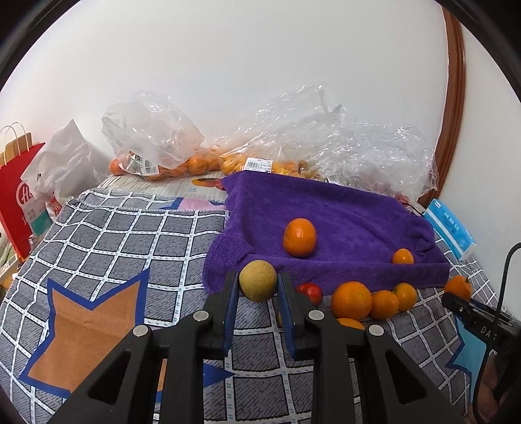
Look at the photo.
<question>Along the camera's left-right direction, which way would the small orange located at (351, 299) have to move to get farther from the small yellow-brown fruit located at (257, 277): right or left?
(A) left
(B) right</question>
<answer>(B) right</answer>
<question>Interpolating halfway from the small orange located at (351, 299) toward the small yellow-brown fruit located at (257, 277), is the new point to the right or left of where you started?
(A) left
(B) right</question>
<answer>(A) left</answer>
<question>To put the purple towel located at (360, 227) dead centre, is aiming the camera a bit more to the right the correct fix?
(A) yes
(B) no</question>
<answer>(A) yes</answer>
